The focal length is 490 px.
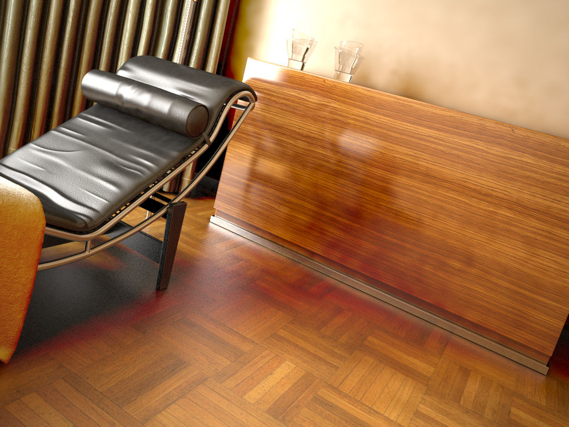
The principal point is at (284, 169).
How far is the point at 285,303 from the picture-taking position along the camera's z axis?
77.2 inches

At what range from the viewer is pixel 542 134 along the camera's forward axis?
6.11ft

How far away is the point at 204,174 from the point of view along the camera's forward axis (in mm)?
1868

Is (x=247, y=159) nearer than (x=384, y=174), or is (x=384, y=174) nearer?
(x=384, y=174)

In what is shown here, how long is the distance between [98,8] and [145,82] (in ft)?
3.10

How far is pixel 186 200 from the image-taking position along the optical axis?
2.90m

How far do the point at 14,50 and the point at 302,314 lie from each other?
1.98 metres

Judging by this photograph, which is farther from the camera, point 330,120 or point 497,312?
point 330,120

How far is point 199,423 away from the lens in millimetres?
1231

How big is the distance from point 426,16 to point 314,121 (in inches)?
31.6

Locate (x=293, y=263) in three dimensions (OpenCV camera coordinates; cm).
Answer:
(4, 46, 239)

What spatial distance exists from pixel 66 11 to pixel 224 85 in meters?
1.33

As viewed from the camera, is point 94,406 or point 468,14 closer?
point 94,406

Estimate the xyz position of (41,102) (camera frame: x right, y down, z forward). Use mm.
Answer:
(-1316, -361, 2656)

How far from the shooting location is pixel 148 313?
65.0 inches

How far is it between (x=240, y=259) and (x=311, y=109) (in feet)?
2.55

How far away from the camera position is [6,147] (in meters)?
2.69

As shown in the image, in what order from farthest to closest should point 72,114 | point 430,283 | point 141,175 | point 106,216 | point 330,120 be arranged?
1. point 72,114
2. point 330,120
3. point 430,283
4. point 141,175
5. point 106,216

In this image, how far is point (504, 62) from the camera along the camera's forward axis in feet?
7.57

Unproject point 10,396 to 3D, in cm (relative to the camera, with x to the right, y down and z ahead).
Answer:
(-65, 54, 116)

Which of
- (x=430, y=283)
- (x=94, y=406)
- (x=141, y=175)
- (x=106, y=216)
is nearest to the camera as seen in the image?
(x=94, y=406)

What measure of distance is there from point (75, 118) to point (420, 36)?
5.50 feet

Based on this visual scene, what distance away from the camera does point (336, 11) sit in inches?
106
